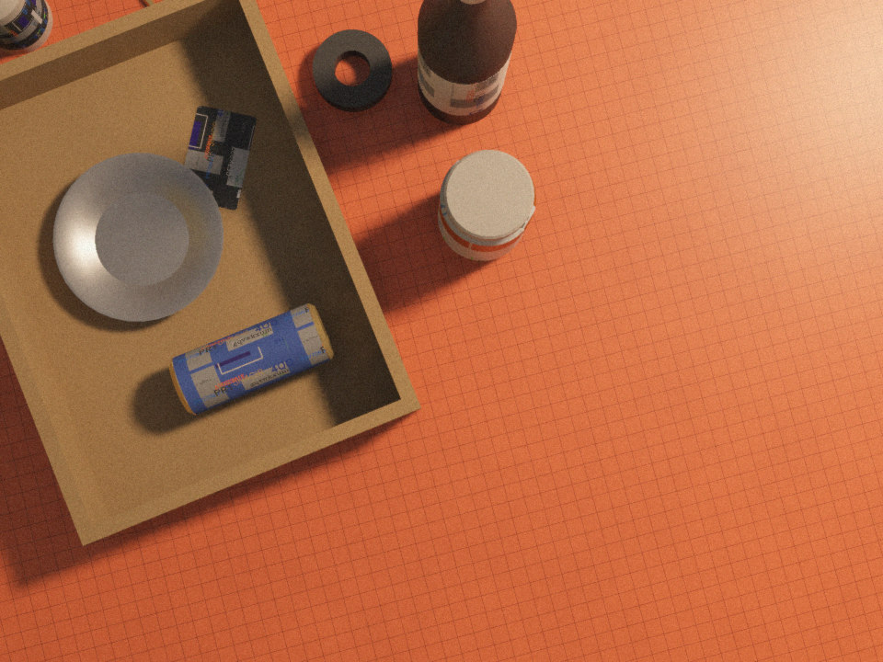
[request] Now find how far point x=372, y=14 is from the jar at x=486, y=204. Report lengths in feet. Number only.
[reply] 0.8
[request] How far into the scene is the plate at x=138, y=236, counting from the camera, in feet? Number only.
[reply] 4.0
[request] how far the plate at x=138, y=236 from point x=653, y=642
Report lengths in feet. Number only.
[reply] 1.9
[request] So how far away from us is the can at x=250, y=359 in this picture, in feet? Number only.
[reply] 3.8
[request] please estimate depth for the jar at x=486, y=204
Report lengths in feet. Number only.
[reply] 3.6
[request] What depth would a depth sensor at the camera report for point x=256, y=302, in feet? Number only.
[reply] 4.0
[request] Estimate how far from the lens point x=372, y=14 is. Report lengths in feet. Number only.
[reply] 4.0
